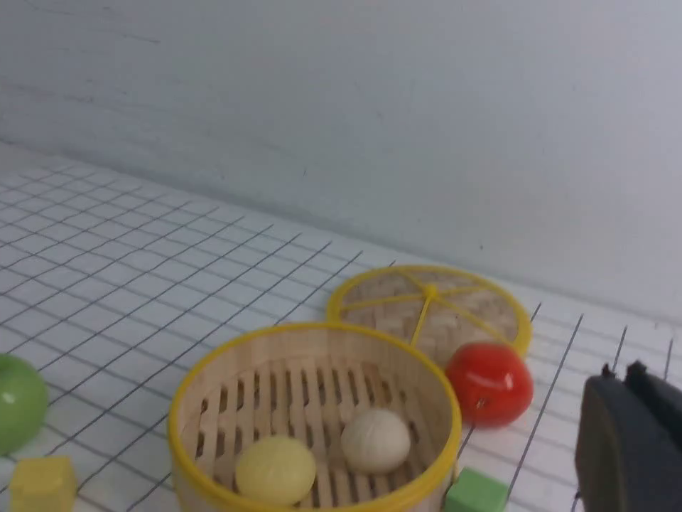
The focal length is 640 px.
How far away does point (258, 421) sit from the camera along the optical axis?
1.762 feet

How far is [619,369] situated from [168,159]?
69.8 centimetres

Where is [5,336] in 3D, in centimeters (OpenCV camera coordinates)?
(-34.2, 8.3, 67.4)

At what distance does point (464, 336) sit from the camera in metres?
0.653

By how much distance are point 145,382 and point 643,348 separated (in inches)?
20.41

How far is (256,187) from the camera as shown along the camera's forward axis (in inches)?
36.76

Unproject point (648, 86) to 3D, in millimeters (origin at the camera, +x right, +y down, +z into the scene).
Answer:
(303, -167, 631)

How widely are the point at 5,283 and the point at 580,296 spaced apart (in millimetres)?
673

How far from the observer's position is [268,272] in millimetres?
812

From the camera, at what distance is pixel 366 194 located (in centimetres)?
84.6

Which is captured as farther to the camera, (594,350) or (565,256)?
(565,256)

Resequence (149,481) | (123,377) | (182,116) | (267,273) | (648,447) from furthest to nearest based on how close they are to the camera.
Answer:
1. (182,116)
2. (267,273)
3. (123,377)
4. (149,481)
5. (648,447)

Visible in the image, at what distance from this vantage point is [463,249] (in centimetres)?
81.1

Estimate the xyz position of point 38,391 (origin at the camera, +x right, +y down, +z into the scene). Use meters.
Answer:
(-0.242, 0.109, 0.528)

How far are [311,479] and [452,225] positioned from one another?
0.430m

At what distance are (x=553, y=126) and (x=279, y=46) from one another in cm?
35.3

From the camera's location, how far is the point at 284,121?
0.862 metres

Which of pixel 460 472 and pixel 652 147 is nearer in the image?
pixel 460 472

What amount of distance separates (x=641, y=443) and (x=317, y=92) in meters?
0.771

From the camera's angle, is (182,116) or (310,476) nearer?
(310,476)

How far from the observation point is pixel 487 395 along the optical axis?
0.529 metres

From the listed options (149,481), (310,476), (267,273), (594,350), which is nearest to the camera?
(310,476)

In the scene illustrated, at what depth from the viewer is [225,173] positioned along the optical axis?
951mm
